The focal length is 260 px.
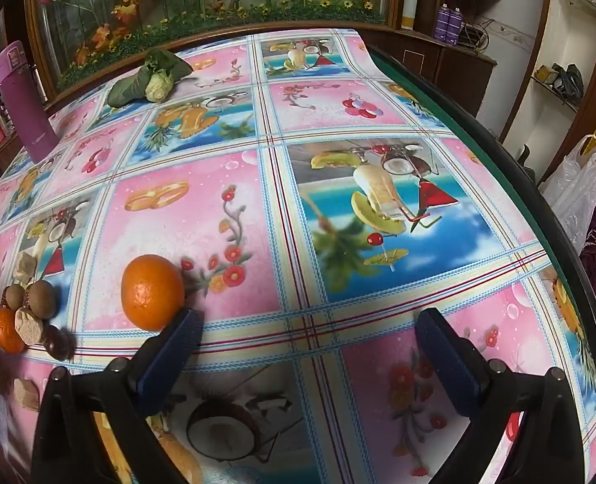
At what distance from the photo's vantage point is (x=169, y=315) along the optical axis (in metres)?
0.096

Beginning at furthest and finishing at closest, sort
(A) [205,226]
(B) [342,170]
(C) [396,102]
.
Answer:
(C) [396,102]
(B) [342,170]
(A) [205,226]

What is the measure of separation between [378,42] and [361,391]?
1.291 metres

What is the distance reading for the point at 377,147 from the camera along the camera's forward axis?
7.34 inches

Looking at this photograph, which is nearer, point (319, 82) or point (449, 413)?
point (449, 413)

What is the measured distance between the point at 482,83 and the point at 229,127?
4.867ft

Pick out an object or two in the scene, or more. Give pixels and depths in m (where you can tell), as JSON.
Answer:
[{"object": "glass cabinet", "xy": [211, 2]}, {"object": "tablecloth", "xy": [211, 223], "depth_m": 0.146}]

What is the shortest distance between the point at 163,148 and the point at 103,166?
0.238 ft

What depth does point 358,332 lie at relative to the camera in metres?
0.108

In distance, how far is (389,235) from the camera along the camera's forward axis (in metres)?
0.138

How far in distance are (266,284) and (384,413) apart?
8.2cm

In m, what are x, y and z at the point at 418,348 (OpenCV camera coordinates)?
(0.055, 0.049, 0.101)

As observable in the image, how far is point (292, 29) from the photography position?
0.816 meters

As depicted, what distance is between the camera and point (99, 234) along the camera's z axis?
0.471ft

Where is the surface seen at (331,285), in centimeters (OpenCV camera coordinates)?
(1.6, 2.1, 12.2)

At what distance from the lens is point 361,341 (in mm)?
105

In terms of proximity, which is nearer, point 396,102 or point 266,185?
point 266,185

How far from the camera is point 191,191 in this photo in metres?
0.162
